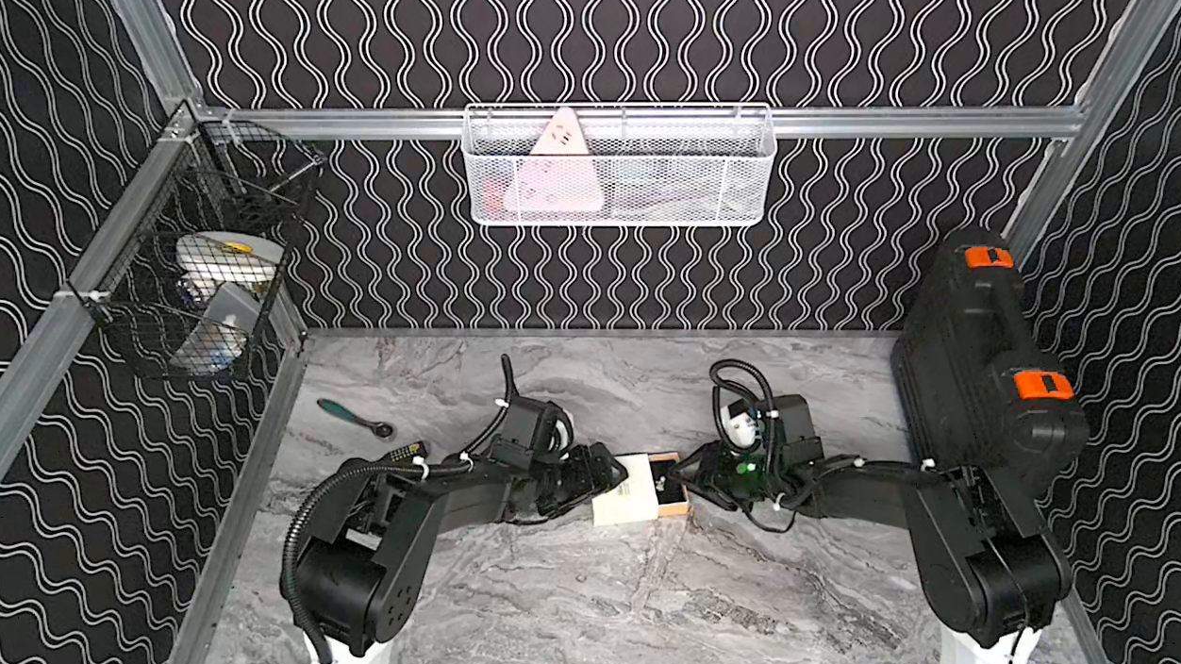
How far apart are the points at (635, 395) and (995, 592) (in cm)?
67.9
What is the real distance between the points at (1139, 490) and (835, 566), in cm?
37.2
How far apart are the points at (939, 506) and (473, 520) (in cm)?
42.1
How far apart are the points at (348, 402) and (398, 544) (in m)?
0.654
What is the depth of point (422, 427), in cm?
110.3
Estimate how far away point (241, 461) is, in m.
1.108
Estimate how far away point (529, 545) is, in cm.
98.2
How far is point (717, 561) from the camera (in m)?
0.968
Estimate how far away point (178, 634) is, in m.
0.943
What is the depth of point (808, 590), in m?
0.938
